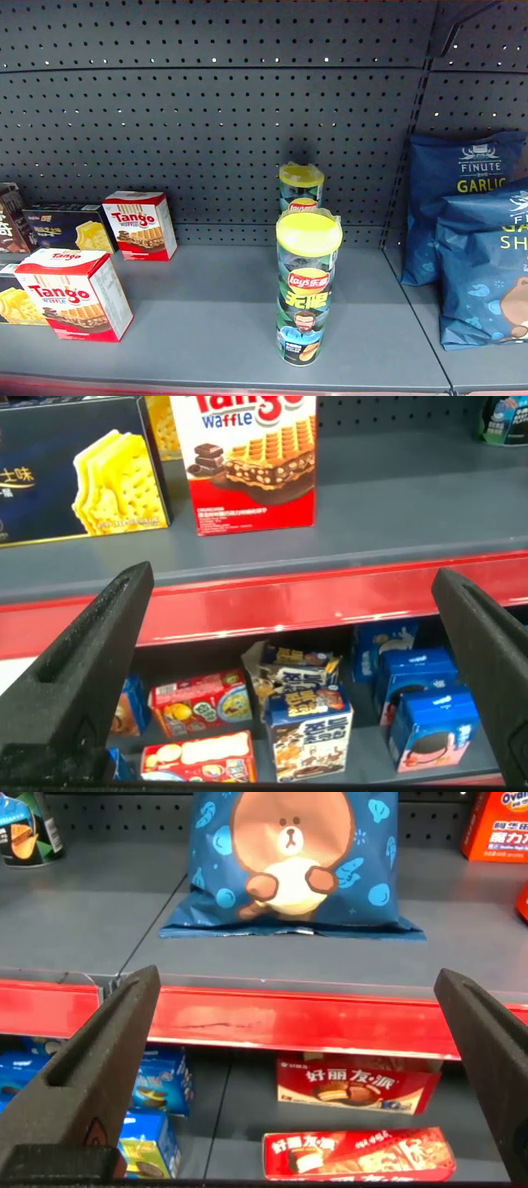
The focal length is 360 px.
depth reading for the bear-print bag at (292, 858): 259 mm.
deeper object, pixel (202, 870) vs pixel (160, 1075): Pixel (160, 1075).
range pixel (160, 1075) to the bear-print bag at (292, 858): 409 mm.
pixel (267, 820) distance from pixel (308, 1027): 149 mm.
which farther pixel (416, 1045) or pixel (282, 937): Pixel (282, 937).
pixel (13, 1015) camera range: 269 mm.
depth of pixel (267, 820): 253 mm.
